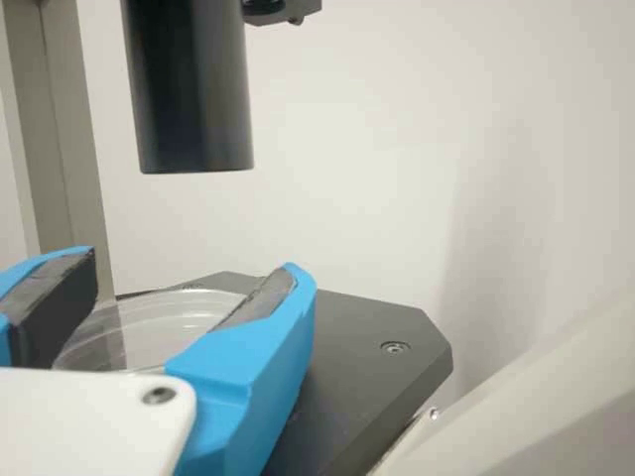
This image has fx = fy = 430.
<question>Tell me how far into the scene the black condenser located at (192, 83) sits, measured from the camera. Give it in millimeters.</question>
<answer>153 mm</answer>
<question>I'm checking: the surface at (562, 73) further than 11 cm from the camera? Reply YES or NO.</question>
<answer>YES</answer>
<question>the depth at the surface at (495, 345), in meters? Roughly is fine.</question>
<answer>0.34 m</answer>
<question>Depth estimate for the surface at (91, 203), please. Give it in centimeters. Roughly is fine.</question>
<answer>25 cm</answer>
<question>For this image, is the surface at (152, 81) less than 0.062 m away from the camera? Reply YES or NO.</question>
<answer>NO</answer>
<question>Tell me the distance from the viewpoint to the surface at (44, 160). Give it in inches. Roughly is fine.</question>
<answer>9 in</answer>
